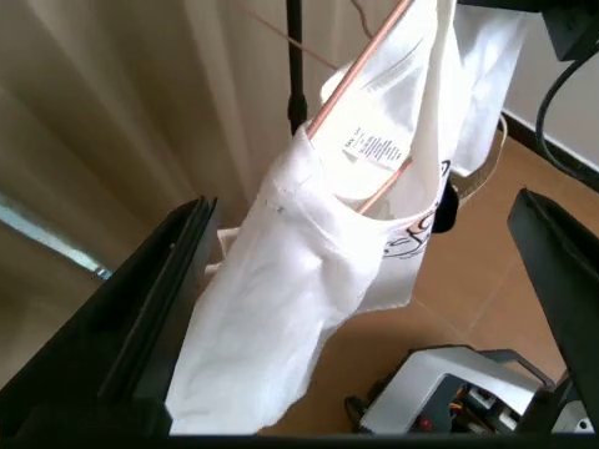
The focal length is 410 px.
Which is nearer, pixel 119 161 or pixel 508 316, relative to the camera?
pixel 119 161

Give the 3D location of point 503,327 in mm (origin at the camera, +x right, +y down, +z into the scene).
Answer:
(693, 349, 1305)

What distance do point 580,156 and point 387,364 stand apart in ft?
3.39

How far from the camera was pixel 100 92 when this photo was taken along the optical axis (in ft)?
2.08

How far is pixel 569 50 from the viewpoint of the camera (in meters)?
0.23

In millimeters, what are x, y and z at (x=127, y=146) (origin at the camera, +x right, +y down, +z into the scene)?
(-306, -141, 750)

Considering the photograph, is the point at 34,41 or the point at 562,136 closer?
the point at 34,41

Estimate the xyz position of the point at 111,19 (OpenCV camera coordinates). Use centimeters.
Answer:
(-25.5, -28.1, 56.8)

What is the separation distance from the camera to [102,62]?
603 mm

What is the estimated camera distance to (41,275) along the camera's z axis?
788mm

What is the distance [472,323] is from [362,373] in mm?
412

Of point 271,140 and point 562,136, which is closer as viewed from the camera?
point 271,140

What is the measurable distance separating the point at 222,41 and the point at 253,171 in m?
0.43

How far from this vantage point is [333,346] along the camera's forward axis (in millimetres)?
1302

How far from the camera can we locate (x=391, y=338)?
4.288ft

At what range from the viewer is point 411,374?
1026 mm

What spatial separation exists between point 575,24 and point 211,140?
76.8 cm

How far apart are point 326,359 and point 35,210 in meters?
0.91

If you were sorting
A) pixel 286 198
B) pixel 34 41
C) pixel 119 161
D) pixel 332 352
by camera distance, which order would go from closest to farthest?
1. pixel 286 198
2. pixel 34 41
3. pixel 119 161
4. pixel 332 352

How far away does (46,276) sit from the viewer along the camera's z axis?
0.80m

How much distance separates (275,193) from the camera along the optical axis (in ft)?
0.53

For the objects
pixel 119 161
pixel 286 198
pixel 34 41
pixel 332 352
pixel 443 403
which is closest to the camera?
pixel 286 198

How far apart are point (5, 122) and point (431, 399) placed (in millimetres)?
1031
